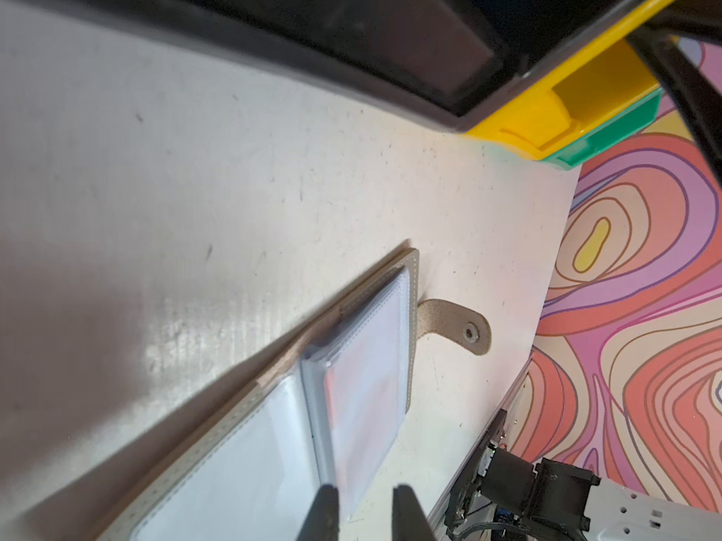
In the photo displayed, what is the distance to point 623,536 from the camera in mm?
371

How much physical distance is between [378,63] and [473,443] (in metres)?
0.474

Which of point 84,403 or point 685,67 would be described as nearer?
point 84,403

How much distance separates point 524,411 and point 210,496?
792 millimetres

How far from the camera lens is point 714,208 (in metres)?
0.583

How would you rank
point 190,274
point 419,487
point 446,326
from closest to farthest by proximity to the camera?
point 190,274 → point 446,326 → point 419,487

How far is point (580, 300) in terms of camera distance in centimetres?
69.8

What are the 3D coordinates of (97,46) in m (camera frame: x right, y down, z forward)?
(-0.044, -0.035, 0.068)

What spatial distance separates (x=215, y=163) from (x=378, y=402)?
12.4 cm

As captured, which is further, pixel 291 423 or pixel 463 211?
pixel 463 211

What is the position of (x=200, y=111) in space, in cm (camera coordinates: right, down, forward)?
(-3.4, -3.2, 8.6)

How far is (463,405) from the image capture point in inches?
14.64

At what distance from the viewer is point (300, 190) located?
4.62 inches

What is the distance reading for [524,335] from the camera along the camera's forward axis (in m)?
0.573

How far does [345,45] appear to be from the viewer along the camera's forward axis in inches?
2.78

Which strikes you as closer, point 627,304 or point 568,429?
point 627,304

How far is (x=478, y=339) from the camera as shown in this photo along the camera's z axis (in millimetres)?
200

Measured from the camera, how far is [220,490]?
0.377 ft

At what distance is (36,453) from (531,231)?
433 millimetres

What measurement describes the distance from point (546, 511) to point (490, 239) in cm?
32.0

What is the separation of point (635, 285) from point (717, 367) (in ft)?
0.532

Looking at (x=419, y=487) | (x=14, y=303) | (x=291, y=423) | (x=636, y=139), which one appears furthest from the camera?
(x=636, y=139)

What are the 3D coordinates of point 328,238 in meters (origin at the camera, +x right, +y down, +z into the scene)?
(-0.011, -0.010, 0.135)
